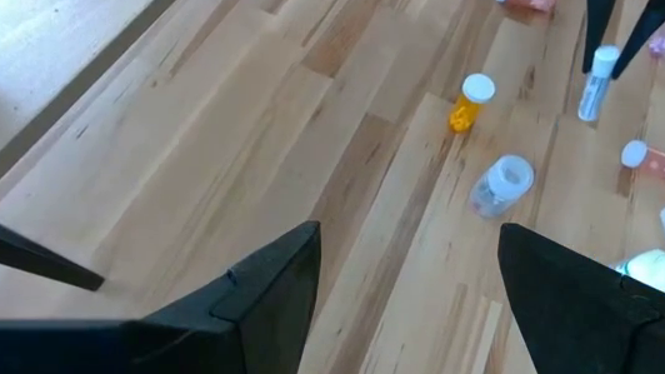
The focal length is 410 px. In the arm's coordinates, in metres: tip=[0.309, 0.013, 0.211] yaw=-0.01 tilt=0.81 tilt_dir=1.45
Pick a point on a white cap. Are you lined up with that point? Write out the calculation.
White cap: pixel (476, 86)
Spot straight below the gripper: (360, 325)
Error right in the image ≈ 0.089 m
Error up in the image ≈ 0.186 m
Image right, in the arm's axes = (cos(yaw), sin(yaw)) = (cos(-0.01), sin(-0.01)) = (1.000, -0.010)
Image up, in the arm's axes = (-sin(yaw), cos(yaw)) = (0.010, 1.000)
Move = error right × image right + error up × image up = 0.089 × (1.000, -0.010) + 0.186 × (0.010, 1.000) = (0.091, 0.185) m
Target = tip + move = (0.309, 0.013) + (0.091, 0.185) = (0.400, 0.198) m
Distance to move = √(0.091² + 0.185²) = 0.206 m
Lined up (within 0.02 m)? 0.206 ≥ 0.02, so no
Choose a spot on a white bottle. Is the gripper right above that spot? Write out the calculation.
White bottle: pixel (505, 183)
Spot straight below the gripper: (360, 325)
Error right in the image ≈ 0.105 m
Error up in the image ≈ 0.099 m
Image right, in the arm's axes = (cos(yaw), sin(yaw)) = (cos(-0.01), sin(-0.01)) = (1.000, -0.010)
Image up, in the arm's axes = (-sin(yaw), cos(yaw)) = (0.010, 1.000)
Move = error right × image right + error up × image up = 0.105 × (1.000, -0.010) + 0.099 × (0.010, 1.000) = (0.106, 0.098) m
Target = tip + move = (0.309, 0.013) + (0.106, 0.098) = (0.415, 0.111) m
Distance to move = √(0.106² + 0.098²) = 0.144 m
Lined up (within 0.02 m)? 0.144 ≥ 0.02, so no
